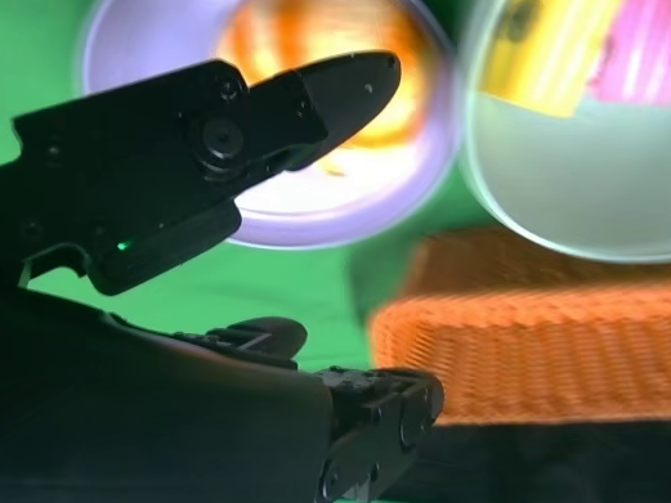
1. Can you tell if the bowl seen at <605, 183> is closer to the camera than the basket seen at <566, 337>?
yes
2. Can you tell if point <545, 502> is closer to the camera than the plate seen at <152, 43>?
no
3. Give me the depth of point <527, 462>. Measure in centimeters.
83.0 cm
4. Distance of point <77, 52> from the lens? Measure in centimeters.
25.8 cm
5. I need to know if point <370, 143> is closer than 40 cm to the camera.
yes
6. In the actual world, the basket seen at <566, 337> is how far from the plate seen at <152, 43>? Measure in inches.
15.6 in
